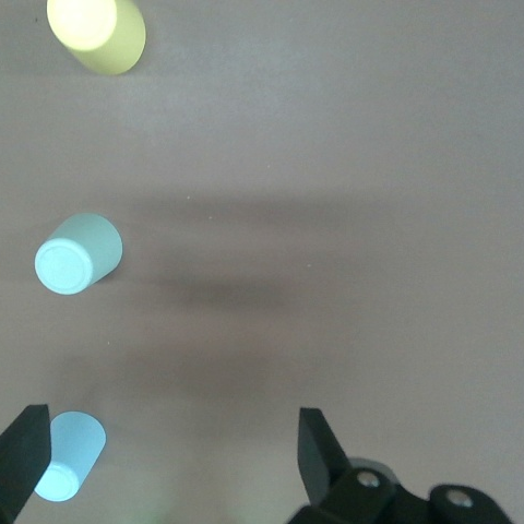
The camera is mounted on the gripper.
Tell me the gap between the fingertips and the green cup at (80,253).
[A] 0.073 m
[B] 0.139 m
[C] 0.038 m
[D] 0.264 m

[D]

From the wrist camera's point of view, how high or low is the blue cup at (70,456) relative to the gripper's aim?
[A] 0.203 m down
[B] 0.203 m up

[A]

Estimate the left/right move needed to align the gripper with the blue cup at (70,456).
[A] 0.146 m right
[B] 0.146 m left

[B]

gripper-frame offset to the yellow cup at (96,31)?
[A] 0.076 m left, 0.226 m down, 0.202 m forward
[B] 0.076 m right, 0.226 m up, 0.202 m forward
[C] 0.076 m left, 0.226 m up, 0.202 m forward
[D] 0.076 m right, 0.226 m down, 0.202 m forward

[C]

